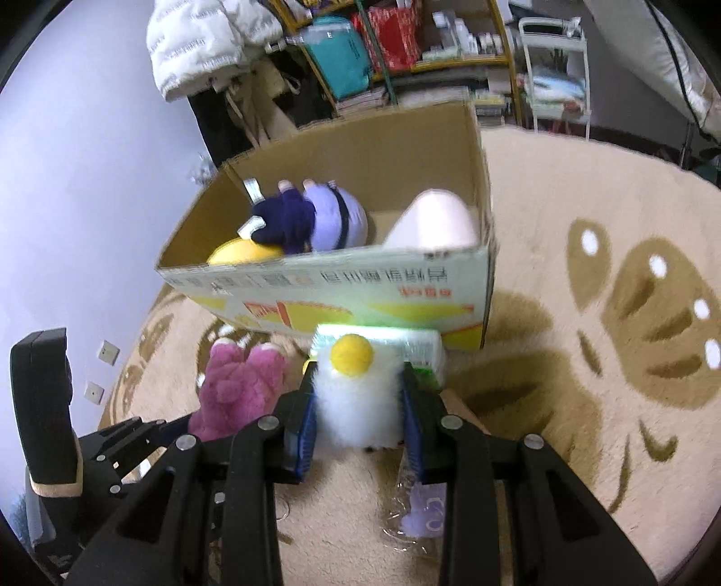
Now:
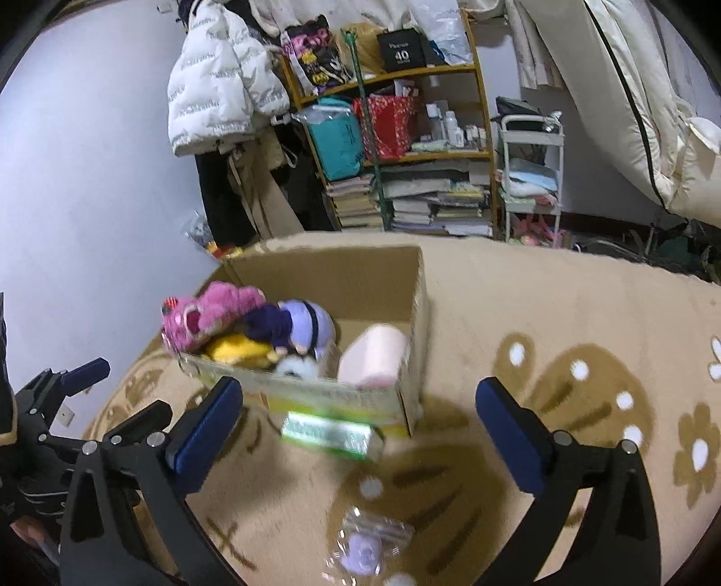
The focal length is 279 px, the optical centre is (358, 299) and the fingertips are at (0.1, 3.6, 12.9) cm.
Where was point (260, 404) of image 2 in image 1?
[280, 323]
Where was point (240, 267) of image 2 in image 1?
[244, 167]
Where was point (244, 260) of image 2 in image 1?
[248, 158]
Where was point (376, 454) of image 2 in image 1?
[442, 373]
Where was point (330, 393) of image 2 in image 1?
[380, 275]
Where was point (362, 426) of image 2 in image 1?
[425, 332]
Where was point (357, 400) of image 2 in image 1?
[421, 282]
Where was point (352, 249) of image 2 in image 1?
[379, 112]
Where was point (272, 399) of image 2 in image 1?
[294, 309]
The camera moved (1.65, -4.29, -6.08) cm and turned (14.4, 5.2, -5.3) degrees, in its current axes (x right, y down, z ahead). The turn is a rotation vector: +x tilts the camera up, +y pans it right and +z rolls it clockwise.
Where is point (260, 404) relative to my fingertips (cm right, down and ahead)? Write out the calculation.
Match in image 1: (280, 323)
Lens distortion: too large to triangulate
Depth by eye ≈ 25.5 cm
Right of the camera ≈ -9.9 cm
Down from the camera ≈ 10.6 cm
From the fingertips = (right, down, depth) − fingertips = (-9.9, 10.6, 25.5) − (0.1, 3.6, 12.9) = (-10.0, 7.0, 12.6) cm
Would the fingertips close on that exact spot? no
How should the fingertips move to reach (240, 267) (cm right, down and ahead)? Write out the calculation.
Match in image 1: (244, 167)
Lens distortion: too large to triangulate
Depth by eye ≈ 32.7 cm
Right of the camera ≈ -14.8 cm
Down from the camera ≈ -4.1 cm
From the fingertips = (right, down, depth) − fingertips = (-14.8, -4.1, 32.7) − (0.1, 3.6, 12.9) = (-14.9, -7.7, 19.8) cm
Would the fingertips close on that exact spot? no
